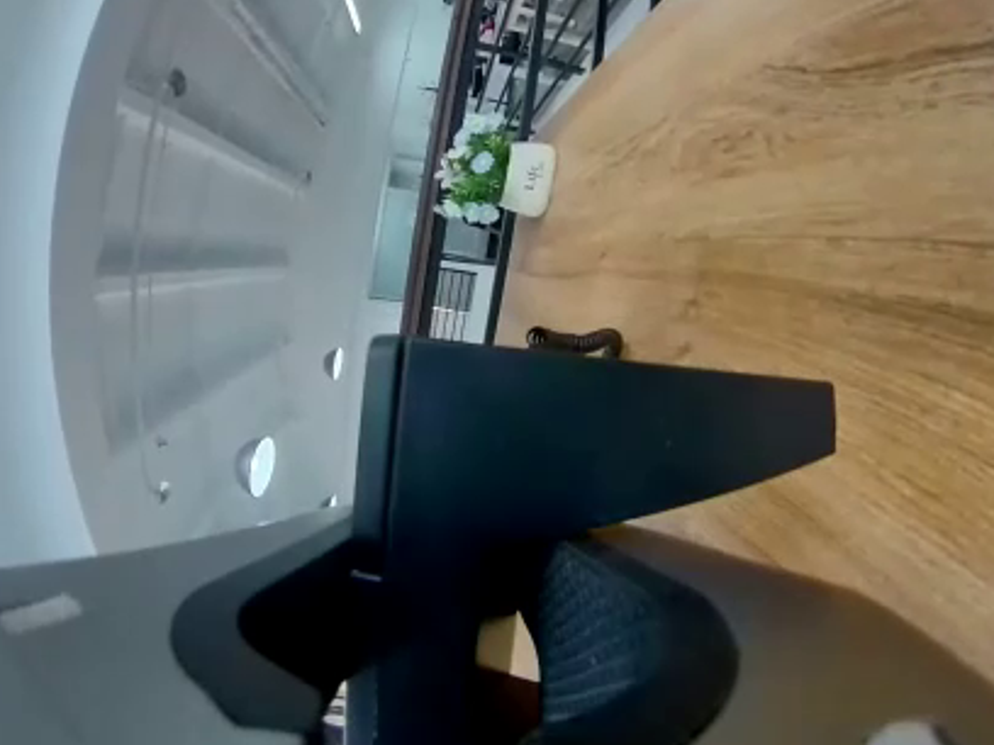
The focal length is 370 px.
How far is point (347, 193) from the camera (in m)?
4.894
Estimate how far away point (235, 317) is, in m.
3.874
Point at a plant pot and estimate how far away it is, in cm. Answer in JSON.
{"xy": [529, 178], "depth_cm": 56.1}
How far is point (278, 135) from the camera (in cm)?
383.3
